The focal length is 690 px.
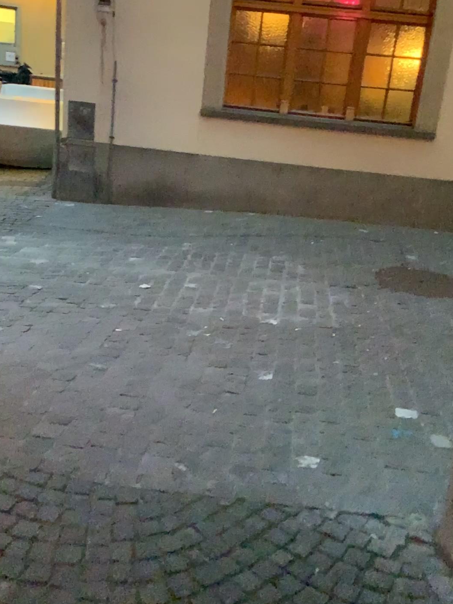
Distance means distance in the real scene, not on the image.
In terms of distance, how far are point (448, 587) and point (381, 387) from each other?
1399 mm

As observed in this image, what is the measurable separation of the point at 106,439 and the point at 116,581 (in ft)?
2.61

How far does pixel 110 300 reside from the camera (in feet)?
14.3

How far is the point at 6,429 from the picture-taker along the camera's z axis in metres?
2.65

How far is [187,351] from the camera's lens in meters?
3.64

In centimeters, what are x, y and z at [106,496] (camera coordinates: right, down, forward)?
(-40, 65, 232)

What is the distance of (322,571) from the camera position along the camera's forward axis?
205 centimetres

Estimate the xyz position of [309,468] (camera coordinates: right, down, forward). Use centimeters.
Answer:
(31, 61, 259)

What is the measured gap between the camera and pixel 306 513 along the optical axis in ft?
7.62

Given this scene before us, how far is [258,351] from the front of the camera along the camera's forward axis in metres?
3.71

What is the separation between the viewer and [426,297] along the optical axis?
4913 mm

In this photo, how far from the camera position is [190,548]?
210cm

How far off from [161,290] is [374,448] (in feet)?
7.44

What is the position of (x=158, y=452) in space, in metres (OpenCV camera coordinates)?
(-0.26, 0.57, 2.63)

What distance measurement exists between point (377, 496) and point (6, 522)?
1.23 meters

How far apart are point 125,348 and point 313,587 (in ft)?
6.16

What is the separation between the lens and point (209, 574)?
2.00 m
